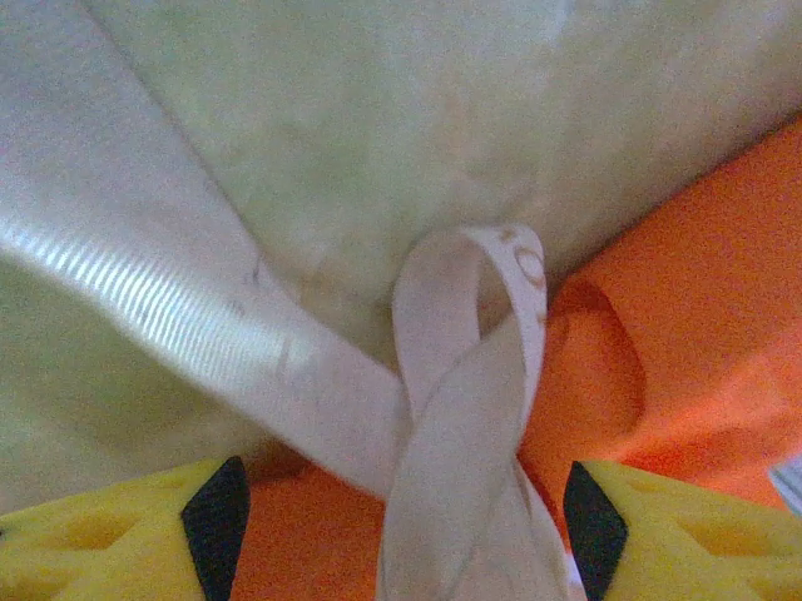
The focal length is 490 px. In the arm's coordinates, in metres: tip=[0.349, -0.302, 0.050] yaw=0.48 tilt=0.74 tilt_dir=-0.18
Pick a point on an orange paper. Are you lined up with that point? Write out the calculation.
Orange paper: at (702, 326)
Where the gripper would land, going straight down: (351, 375)
Error right in the image ≈ 0.072 m
Error up in the image ≈ 0.001 m
Image right, in the arm's axes = (cos(yaw), sin(yaw)) = (cos(0.48), sin(0.48)) = (0.887, 0.462)
Image up, in the arm's axes = (-sin(yaw), cos(yaw)) = (-0.462, 0.887)
Move = error right × image right + error up × image up = 0.072 × (0.887, 0.462) + 0.001 × (-0.462, 0.887) = (0.063, 0.034) m
Goal = tip + move = (0.349, -0.302) + (0.063, 0.034) = (0.412, -0.268) m
Distance to move = √(0.063² + 0.034²) = 0.072 m
Lined up (within 0.02 m)? 0.072 ≥ 0.02, so no
